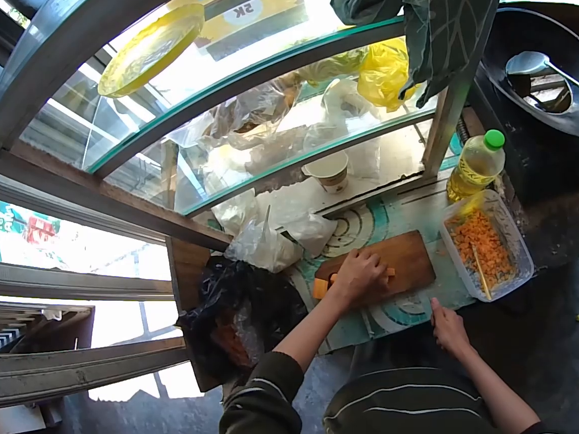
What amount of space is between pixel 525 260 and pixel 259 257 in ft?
1.642

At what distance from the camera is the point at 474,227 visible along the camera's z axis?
0.552 m

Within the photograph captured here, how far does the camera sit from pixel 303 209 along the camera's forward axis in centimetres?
58.9

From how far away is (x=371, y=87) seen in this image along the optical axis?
1.432ft

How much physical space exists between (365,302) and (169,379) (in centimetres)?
141.5

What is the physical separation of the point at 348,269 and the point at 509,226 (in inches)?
12.95

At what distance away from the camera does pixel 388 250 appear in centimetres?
57.4

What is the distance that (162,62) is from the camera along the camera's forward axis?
0.322 m

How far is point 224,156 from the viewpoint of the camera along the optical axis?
729 mm

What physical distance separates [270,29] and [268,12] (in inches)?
1.35

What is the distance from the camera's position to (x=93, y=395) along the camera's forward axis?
164.8 cm

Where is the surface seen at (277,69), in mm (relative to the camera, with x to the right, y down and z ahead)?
(-17, -146, 283)

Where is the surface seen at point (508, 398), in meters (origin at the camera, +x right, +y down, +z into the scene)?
(0.295, 0.253, 0.295)

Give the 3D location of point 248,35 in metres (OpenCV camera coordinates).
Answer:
(-0.088, -0.322, 0.486)

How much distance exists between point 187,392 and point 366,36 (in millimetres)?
1739

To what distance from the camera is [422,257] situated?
0.565 m

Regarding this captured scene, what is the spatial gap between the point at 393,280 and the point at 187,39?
0.541 m

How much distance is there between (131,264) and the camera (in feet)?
5.750
